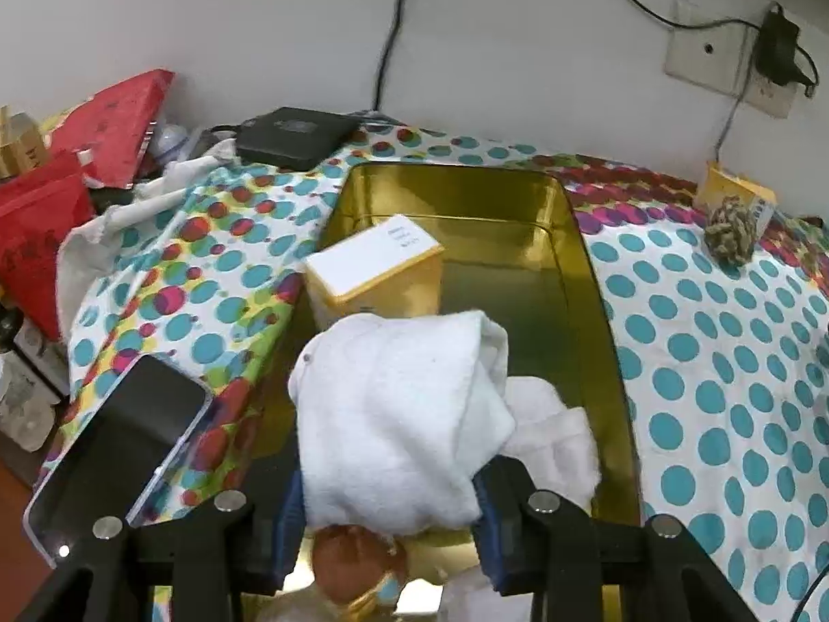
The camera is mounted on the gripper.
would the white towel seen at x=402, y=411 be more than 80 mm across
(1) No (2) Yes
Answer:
(1) No
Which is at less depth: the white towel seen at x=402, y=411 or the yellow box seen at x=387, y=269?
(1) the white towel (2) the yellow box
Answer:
(1) the white towel
